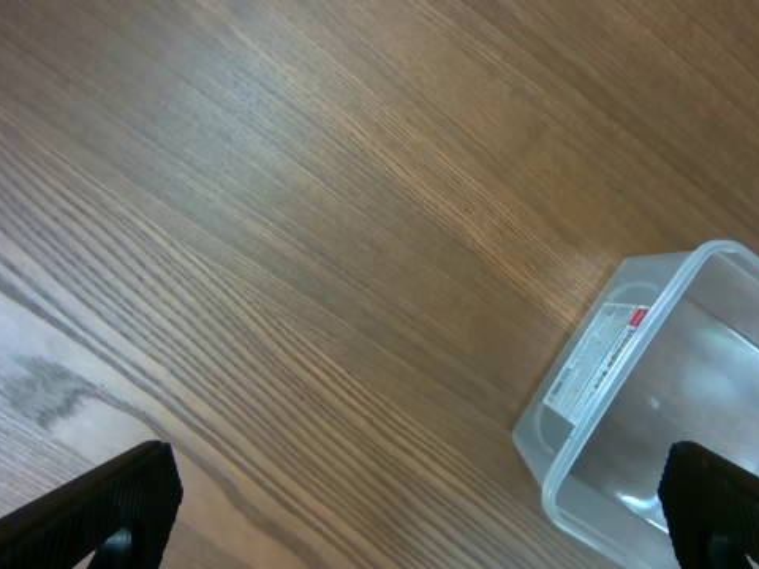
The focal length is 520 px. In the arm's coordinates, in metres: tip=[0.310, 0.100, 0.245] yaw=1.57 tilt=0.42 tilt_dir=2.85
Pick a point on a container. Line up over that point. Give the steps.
Container: pixel (710, 361)
Spot straight below the gripper: (376, 314)
Offset right in the picture ≈ 0.254 m
Offset up in the picture ≈ -0.037 m
Picture right, in the arm's axes = (cos(yaw), sin(yaw)) = (cos(1.57), sin(1.57)) = (0.001, 1.000)
Picture up, in the arm's axes = (-sin(yaw), cos(yaw)) = (-1.000, 0.001)
Move = offset right * picture right + offset up * picture up = 0.254 * (0.001, 1.000) + (-0.037) * (-1.000, 0.001) = (0.037, 0.254) m
Target = tip + move = (0.310, 0.100) + (0.037, 0.254) = (0.347, 0.354) m
Distance to move = sqrt(0.037^2 + 0.254^2) = 0.257 m
Lined up before the move (within 0.02 m)? 0.257 >= 0.02, so no
